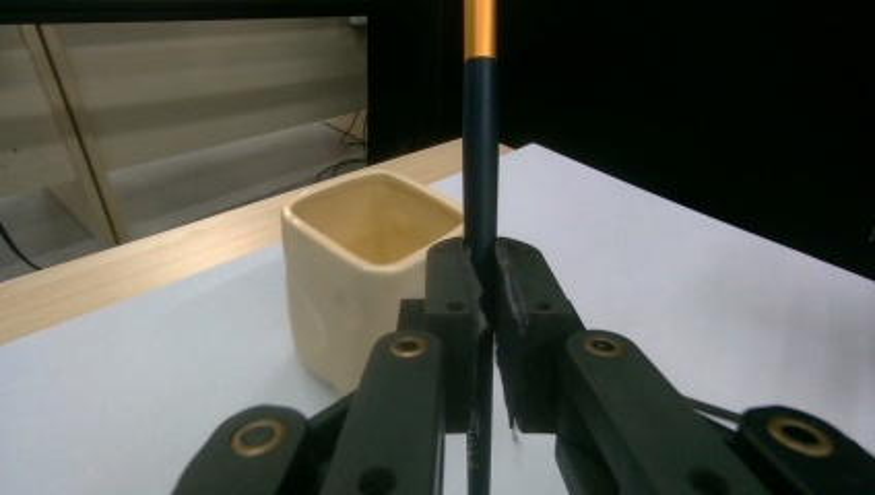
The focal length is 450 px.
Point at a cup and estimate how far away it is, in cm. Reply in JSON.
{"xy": [366, 221], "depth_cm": 27.9}
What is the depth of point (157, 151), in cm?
129.7
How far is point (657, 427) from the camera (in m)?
0.053
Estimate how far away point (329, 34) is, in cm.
154.0
